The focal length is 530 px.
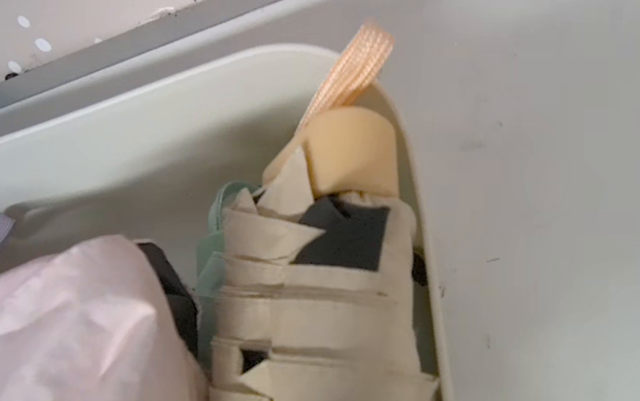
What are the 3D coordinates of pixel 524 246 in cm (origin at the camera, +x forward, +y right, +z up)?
(20.6, 8.2, -1.8)

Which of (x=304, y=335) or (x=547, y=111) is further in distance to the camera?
(x=547, y=111)

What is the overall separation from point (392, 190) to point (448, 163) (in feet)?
0.333

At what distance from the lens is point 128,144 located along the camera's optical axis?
0.210m

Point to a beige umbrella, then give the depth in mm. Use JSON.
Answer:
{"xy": [322, 396], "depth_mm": 104}

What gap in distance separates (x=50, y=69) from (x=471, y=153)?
28.9 centimetres

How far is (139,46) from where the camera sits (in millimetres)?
350

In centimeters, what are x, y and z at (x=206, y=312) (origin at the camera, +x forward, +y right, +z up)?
(15.0, -3.1, -3.0)

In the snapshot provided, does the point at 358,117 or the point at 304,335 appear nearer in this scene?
the point at 304,335

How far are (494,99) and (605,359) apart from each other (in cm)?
11.1

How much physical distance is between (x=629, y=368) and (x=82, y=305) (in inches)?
6.94

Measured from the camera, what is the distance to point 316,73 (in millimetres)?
179

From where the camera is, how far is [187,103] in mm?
193

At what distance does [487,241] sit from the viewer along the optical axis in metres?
0.212

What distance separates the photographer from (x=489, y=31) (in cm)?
24.6

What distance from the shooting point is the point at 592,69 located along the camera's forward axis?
223 mm

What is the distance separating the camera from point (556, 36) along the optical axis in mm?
234

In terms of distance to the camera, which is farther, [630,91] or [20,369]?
[630,91]
